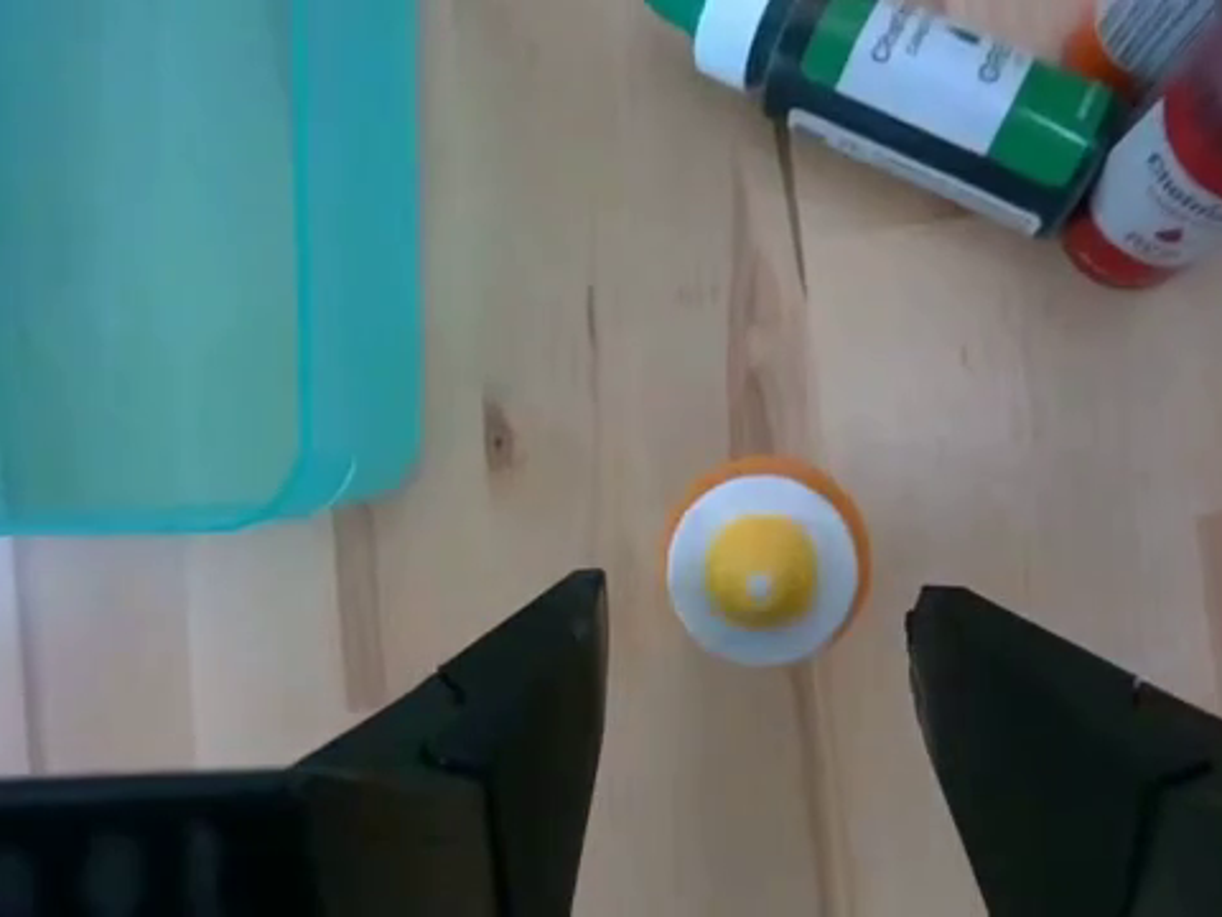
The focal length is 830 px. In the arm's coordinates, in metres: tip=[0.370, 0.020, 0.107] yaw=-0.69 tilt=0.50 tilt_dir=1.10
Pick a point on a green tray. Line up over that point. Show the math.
Green tray: pixel (126, 255)
Spot straight below the gripper: (767, 610)
Gap right in the image ≈ -0.181 m
Gap up in the image ≈ 0.095 m
Image right, in the arm's axes = (cos(yaw), sin(yaw)) = (cos(-0.69), sin(-0.69)) = (0.771, -0.637)
Image up, in the arm's axes = (-sin(yaw), cos(yaw)) = (0.637, 0.771)
Move = gap right * image right + gap up * image up = -0.181 * (0.771, -0.637) + 0.095 * (0.637, 0.771) = (-0.079, 0.189) m
Target = tip + move = (0.370, 0.020) + (-0.079, 0.189) = (0.291, 0.209) m
Distance to move = sqrt((-0.079)^2 + 0.189^2) = 0.205 m
Already lined up (within 0.02 m)? 0.205 >= 0.02, so no
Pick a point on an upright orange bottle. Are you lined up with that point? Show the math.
Upright orange bottle: pixel (757, 566)
Spot straight below the gripper: (767, 610)
Gap right in the image ≈ -0.001 m
Gap up in the image ≈ 0.006 m
Image right, in the arm's axes = (cos(yaw), sin(yaw)) = (cos(-0.69), sin(-0.69)) = (0.771, -0.637)
Image up, in the arm's axes = (-sin(yaw), cos(yaw)) = (0.637, 0.771)
Move = gap right * image right + gap up * image up = -0.001 * (0.771, -0.637) + 0.006 * (0.637, 0.771) = (0.003, 0.005) m
Target = tip + move = (0.370, 0.020) + (0.003, 0.005) = (0.373, 0.025) m
Distance to move = sqrt(0.003^2 + 0.005^2) = 0.006 m
Lined up (within 0.02 m)? 0.006 < 0.02, so yes
